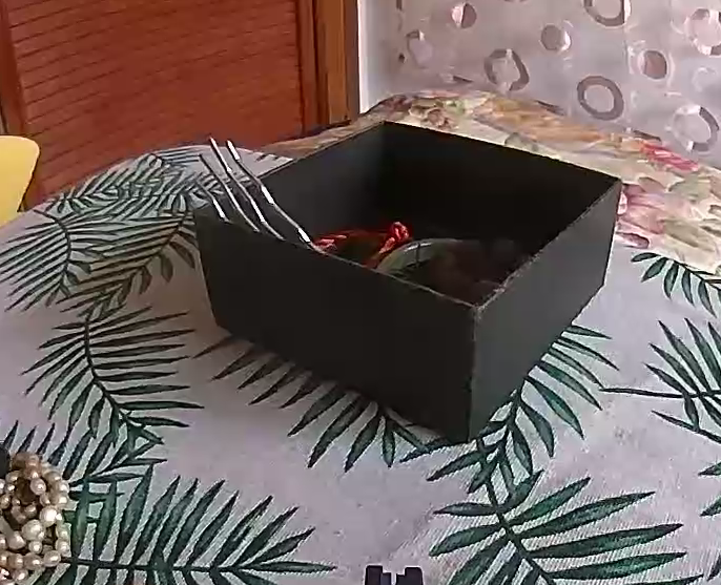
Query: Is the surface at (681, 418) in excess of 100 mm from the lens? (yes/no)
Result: Yes.
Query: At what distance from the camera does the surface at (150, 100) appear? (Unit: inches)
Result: 41.7 in.
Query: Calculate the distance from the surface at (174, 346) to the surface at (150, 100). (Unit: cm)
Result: 91.5 cm.
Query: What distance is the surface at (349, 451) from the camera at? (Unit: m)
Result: 0.212 m.
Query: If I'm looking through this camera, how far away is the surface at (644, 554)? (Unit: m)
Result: 0.167 m.
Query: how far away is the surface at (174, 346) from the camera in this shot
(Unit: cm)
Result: 27.0 cm.
